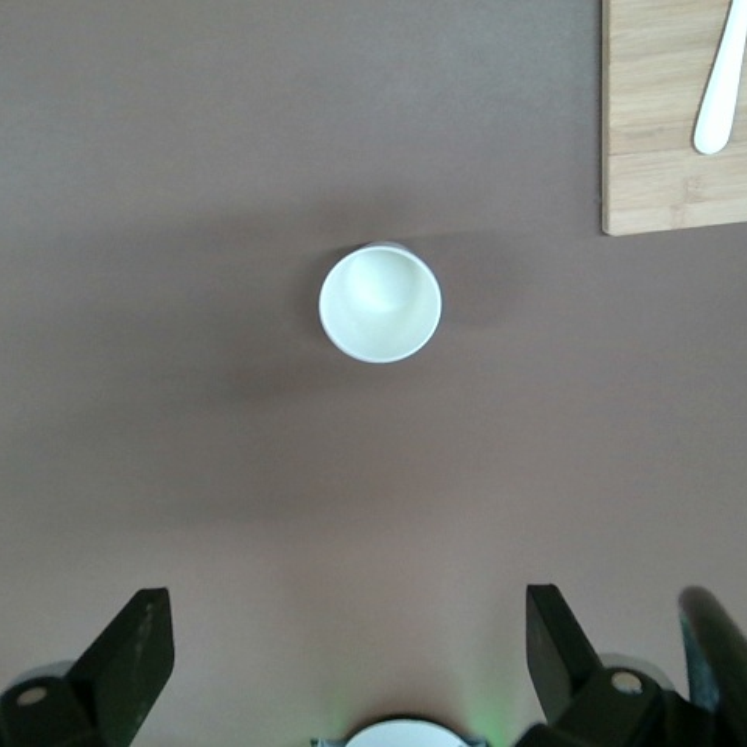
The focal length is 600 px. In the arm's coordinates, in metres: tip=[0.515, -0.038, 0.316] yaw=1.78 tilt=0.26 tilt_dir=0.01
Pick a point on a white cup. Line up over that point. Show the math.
White cup: at (378, 299)
Spot straight below the gripper: (389, 311)
Offset right in the image ≈ -0.008 m
Offset up in the image ≈ 0.006 m
Image right, in the arm's axes = (cos(yaw), sin(yaw)) = (cos(1.78), sin(1.78)) = (-0.208, 0.978)
Image up, in the arm's axes = (-sin(yaw), cos(yaw)) = (-0.978, -0.208)
Move = offset right * image right + offset up * image up = -0.008 * (-0.208, 0.978) + 0.006 * (-0.978, -0.208) = (-0.004, -0.009) m
Target = tip + move = (0.515, -0.038) + (-0.004, -0.009) = (0.511, -0.047) m
Length of the move = sqrt((-0.004)^2 + (-0.009)^2) = 0.010 m
Lined up to begin with (within 0.02 m)? 0.010 < 0.02, so yes
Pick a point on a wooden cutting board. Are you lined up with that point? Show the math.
Wooden cutting board: at (659, 42)
Spot straight below the gripper: (389, 311)
Offset right in the image ≈ 0.175 m
Offset up in the image ≈ 0.174 m
Image right, in the arm's axes = (cos(yaw), sin(yaw)) = (cos(1.78), sin(1.78)) = (-0.208, 0.978)
Image up, in the arm's axes = (-sin(yaw), cos(yaw)) = (-0.978, -0.208)
Move = offset right * image right + offset up * image up = 0.175 * (-0.208, 0.978) + 0.174 * (-0.978, -0.208) = (-0.207, 0.135) m
Target = tip + move = (0.515, -0.038) + (-0.207, 0.135) = (0.308, 0.097) m
Length of the move = sqrt((-0.207)^2 + 0.135^2) = 0.247 m
Lined up (within 0.02 m)? 0.247 >= 0.02, so no
